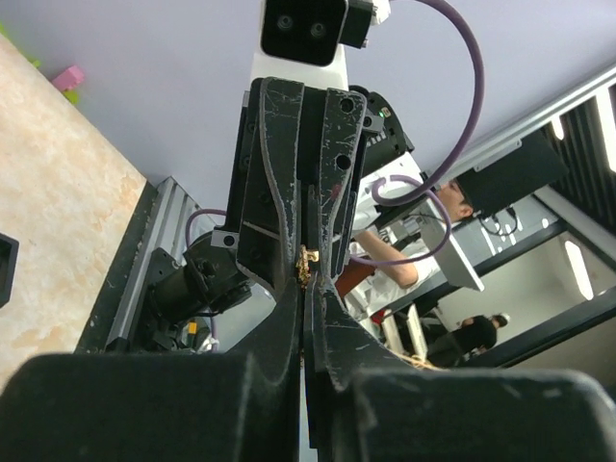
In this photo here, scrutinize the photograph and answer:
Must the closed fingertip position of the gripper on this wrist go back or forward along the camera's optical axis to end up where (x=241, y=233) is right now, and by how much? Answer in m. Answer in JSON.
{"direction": "forward", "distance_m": 0.064}

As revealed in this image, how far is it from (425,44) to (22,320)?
685 millimetres

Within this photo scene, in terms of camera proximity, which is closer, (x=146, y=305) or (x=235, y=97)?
(x=146, y=305)

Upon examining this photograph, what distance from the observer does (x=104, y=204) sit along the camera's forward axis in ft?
1.82

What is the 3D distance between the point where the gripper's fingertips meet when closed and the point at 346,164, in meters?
0.08

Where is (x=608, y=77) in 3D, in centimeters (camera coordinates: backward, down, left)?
(-75.6, -28.4, -55.6)

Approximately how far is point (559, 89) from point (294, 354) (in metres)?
0.89

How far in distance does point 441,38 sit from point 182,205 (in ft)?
1.76

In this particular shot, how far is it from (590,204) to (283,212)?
559.8 centimetres

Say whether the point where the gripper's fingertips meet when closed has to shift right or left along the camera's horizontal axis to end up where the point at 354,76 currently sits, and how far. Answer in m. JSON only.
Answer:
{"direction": "right", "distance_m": 0.079}

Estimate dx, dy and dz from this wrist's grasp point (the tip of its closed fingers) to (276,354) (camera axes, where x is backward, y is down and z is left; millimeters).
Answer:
(70, 4, 7)

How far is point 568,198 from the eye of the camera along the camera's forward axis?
534.9cm

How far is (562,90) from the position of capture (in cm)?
77.9

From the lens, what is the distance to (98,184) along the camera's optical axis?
0.57 m

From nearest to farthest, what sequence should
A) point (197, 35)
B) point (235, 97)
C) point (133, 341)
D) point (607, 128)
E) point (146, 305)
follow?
1. point (133, 341)
2. point (146, 305)
3. point (197, 35)
4. point (235, 97)
5. point (607, 128)

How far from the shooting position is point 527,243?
219.16 inches

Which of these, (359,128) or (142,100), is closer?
(359,128)

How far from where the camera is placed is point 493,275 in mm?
5484

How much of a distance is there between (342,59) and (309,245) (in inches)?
5.02

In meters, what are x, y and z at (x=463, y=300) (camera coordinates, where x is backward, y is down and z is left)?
(-5.349, 0.902, -2.007)

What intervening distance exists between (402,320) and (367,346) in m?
3.85

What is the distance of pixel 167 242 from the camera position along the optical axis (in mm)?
647

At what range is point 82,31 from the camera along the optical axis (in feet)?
2.07

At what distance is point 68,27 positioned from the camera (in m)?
0.62

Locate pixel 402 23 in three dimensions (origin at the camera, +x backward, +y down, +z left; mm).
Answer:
(-675, -339, -155)

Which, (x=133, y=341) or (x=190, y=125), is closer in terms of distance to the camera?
(x=133, y=341)

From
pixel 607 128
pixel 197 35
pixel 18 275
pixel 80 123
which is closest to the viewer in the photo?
pixel 18 275
